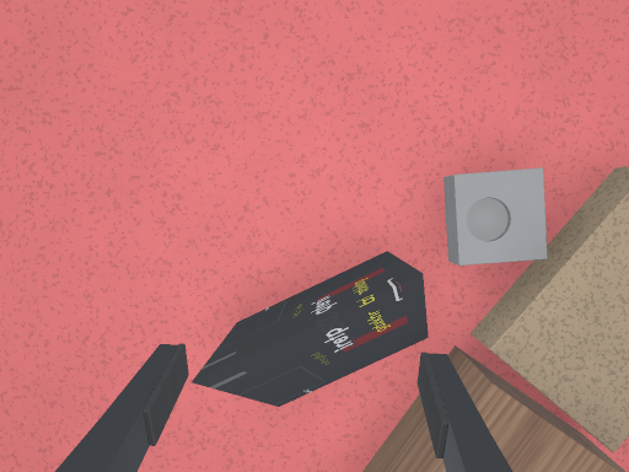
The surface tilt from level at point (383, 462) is 90°.
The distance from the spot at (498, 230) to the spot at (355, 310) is 5.6 inches.
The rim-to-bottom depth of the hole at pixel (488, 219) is 0.2 inches.
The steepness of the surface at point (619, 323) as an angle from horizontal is 0°.
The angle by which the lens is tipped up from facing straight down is 4°.
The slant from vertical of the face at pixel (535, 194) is 90°.
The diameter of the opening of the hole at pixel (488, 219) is 1.2 inches.
